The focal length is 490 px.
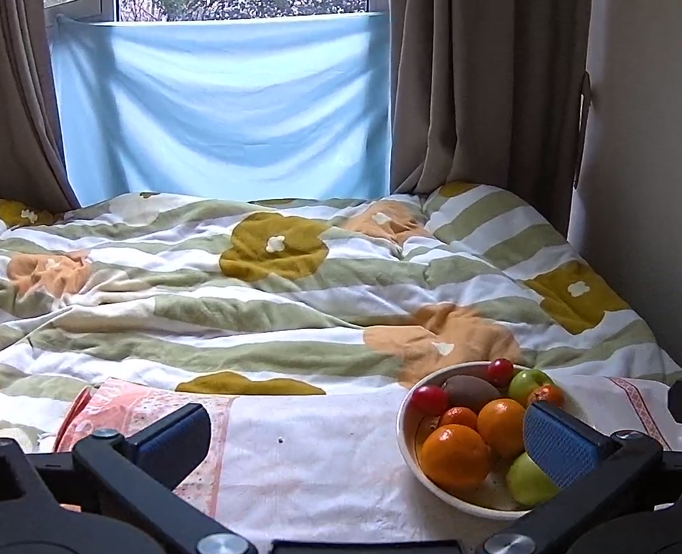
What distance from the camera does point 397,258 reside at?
1077 millimetres

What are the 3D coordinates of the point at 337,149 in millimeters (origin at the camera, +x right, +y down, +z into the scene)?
(-16, -432, 1620)

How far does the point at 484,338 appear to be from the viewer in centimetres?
86.0

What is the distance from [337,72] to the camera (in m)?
1.502

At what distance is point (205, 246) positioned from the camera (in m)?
1.163

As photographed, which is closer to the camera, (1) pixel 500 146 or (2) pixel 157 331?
(2) pixel 157 331

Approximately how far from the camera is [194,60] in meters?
1.448

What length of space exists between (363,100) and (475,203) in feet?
1.838

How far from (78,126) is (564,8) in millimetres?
1657

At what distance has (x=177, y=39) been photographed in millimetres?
1406

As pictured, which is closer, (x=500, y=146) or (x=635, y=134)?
(x=635, y=134)

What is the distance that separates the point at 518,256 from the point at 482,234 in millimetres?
115

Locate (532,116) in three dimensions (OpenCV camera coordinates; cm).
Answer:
(59.2, -51.0, 138.8)

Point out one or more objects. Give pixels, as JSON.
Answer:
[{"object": "pink patterned cloth", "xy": [139, 412]}]

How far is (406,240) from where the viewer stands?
123.5cm

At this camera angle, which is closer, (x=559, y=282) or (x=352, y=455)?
(x=352, y=455)

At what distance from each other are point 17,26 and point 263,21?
81.7 centimetres

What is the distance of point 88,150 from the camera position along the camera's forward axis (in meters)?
1.538
